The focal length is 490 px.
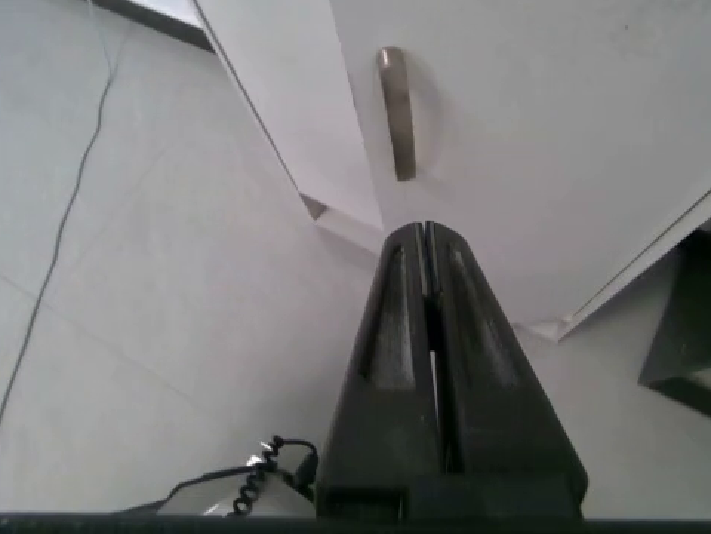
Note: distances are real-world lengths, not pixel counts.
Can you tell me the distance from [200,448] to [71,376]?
1.167 ft

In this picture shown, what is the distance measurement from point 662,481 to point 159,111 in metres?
1.37

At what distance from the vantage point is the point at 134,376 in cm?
107.1

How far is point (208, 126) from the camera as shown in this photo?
1208 millimetres

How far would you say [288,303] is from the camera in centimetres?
103.3

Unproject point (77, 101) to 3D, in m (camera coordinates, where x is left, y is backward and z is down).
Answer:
(0.741, -1.330, -0.442)

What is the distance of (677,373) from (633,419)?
170 millimetres

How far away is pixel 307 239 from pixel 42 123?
2.788 feet

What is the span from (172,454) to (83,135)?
0.85 metres

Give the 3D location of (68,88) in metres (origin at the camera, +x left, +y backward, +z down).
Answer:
(0.776, -1.351, -0.485)

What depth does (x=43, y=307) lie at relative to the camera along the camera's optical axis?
1.17 meters

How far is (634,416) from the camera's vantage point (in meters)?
0.84

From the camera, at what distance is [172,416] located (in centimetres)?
102.6

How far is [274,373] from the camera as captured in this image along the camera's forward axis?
3.285 ft

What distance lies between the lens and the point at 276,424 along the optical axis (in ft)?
3.19

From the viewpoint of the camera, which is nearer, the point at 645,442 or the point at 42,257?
the point at 645,442

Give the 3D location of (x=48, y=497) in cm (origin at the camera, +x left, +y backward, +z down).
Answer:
(63.6, -103.7, 47.8)

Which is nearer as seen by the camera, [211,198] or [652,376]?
[652,376]

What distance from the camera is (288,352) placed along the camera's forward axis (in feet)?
3.30

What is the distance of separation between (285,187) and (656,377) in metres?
0.84
